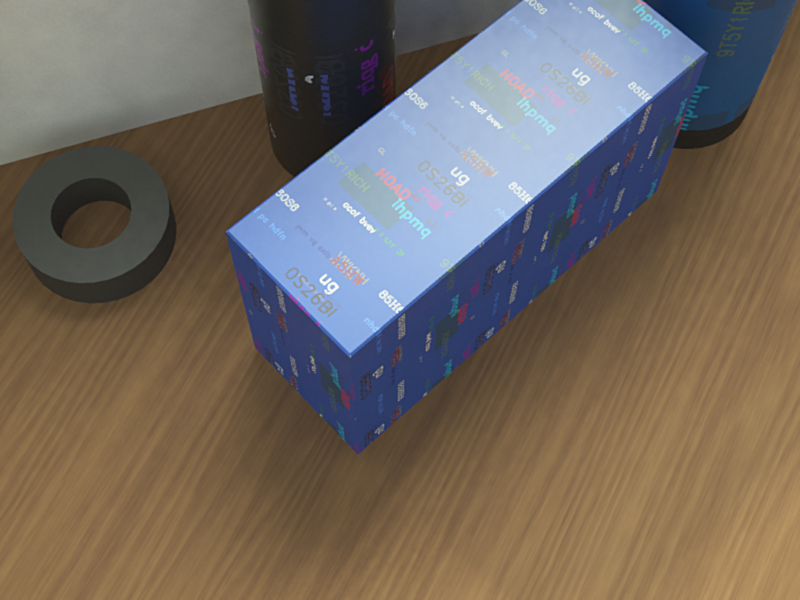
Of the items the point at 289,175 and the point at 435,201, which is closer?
the point at 435,201

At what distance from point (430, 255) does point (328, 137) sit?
0.103 meters

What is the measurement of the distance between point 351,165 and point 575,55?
89 mm

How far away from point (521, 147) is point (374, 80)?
74mm

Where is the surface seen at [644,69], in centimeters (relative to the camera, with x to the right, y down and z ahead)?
(8.5, -8.0, 44.7)

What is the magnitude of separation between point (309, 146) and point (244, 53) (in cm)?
5.5

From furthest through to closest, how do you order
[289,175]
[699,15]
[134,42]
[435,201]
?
[289,175] > [134,42] > [699,15] > [435,201]

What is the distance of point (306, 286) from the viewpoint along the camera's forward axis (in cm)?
41.1

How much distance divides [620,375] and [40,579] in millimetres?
232

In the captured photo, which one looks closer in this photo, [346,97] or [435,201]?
[435,201]

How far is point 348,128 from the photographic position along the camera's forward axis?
1.628 ft

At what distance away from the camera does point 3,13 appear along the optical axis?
1.524 feet

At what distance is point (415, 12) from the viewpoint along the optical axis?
54.5 cm

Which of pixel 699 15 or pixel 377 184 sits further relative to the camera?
pixel 699 15

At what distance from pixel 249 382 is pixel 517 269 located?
11.5 cm

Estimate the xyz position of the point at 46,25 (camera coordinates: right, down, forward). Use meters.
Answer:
(-0.131, -0.102, 0.477)

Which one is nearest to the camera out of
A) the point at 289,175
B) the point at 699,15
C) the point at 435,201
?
the point at 435,201

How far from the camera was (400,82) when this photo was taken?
1.845ft

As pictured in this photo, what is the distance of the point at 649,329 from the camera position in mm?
513

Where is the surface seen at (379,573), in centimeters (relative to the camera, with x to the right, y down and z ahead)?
(-0.7, 10.0, 47.2)

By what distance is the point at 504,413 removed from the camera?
498 mm

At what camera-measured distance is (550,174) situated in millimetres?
429

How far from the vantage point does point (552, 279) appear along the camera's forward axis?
20.33 inches
